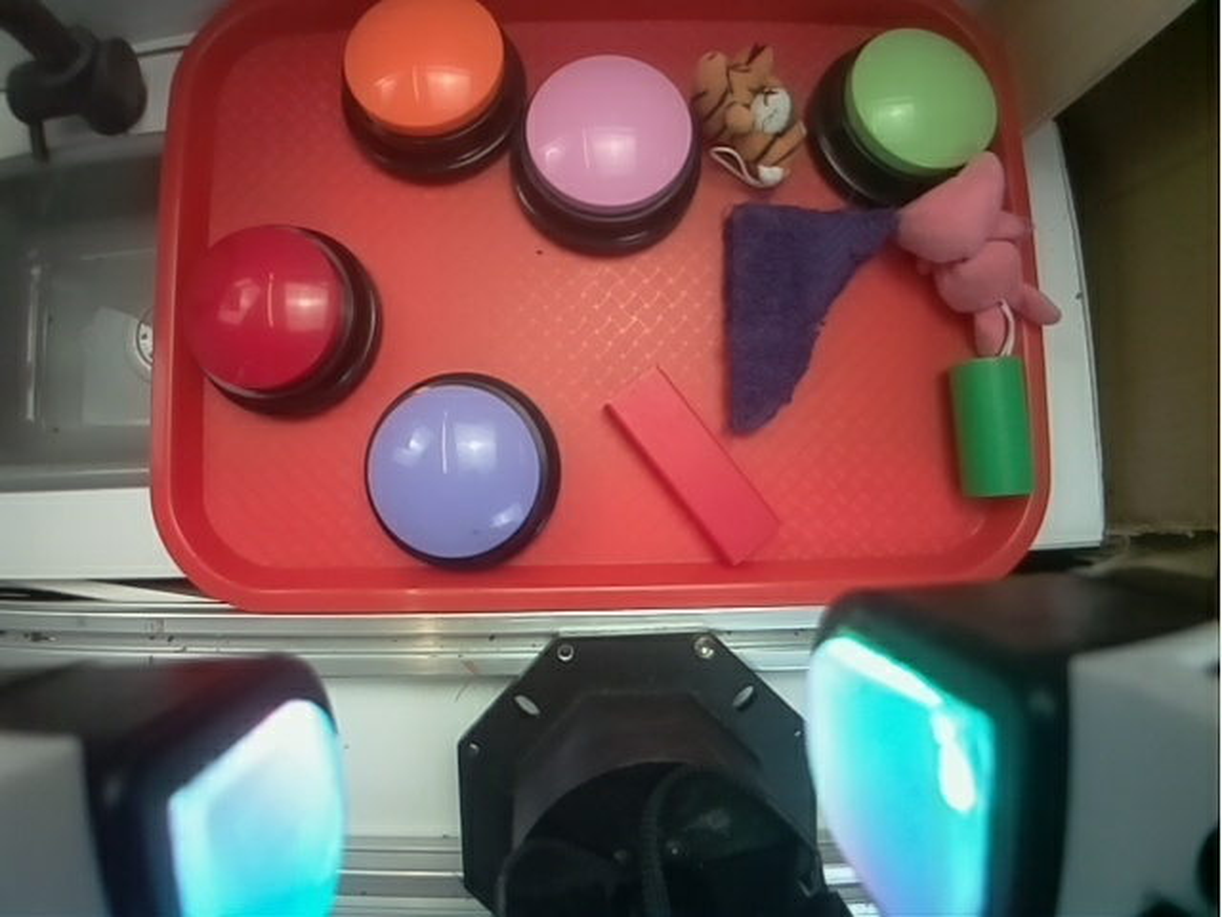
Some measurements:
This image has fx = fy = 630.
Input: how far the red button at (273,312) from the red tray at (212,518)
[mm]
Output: About 102 mm
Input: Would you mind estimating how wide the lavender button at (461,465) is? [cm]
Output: About 7.9 cm
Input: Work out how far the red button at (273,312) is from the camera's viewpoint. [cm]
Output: About 25.2 cm
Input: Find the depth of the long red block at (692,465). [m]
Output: About 0.271 m
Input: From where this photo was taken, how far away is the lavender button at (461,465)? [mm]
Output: About 249 mm
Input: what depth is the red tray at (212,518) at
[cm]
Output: About 28.3 cm
